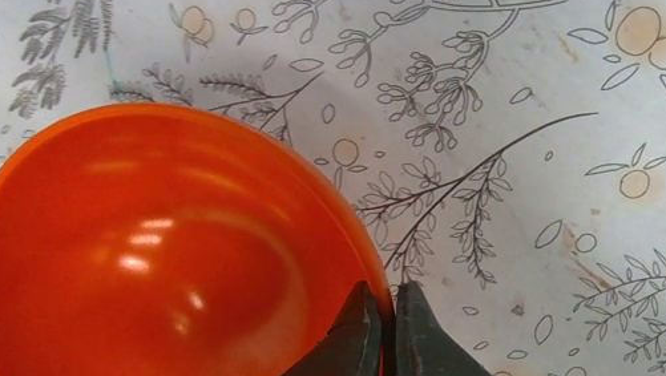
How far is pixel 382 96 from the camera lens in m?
0.183

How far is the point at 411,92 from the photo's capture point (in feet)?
0.588

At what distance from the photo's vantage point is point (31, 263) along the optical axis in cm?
16.2

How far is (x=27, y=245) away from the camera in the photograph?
15.9cm

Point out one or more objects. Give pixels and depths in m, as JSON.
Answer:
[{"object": "bowl", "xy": [157, 258], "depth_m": 0.166}]

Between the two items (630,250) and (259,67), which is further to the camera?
(259,67)

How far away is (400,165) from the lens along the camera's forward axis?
0.607ft

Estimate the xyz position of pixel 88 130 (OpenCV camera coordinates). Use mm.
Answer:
(-57, -13, 142)

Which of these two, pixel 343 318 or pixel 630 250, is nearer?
pixel 343 318

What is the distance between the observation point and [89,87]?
0.228 meters

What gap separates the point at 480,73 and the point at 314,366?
111mm

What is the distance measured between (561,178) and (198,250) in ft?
0.351

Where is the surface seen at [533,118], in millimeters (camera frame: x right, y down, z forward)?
(59, -20, 166)

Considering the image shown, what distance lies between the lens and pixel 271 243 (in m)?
0.159

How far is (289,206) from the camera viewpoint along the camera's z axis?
151mm

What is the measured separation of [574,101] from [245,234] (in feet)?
0.330

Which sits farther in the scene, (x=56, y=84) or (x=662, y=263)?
(x=56, y=84)

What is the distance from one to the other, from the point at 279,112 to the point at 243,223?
0.053 m
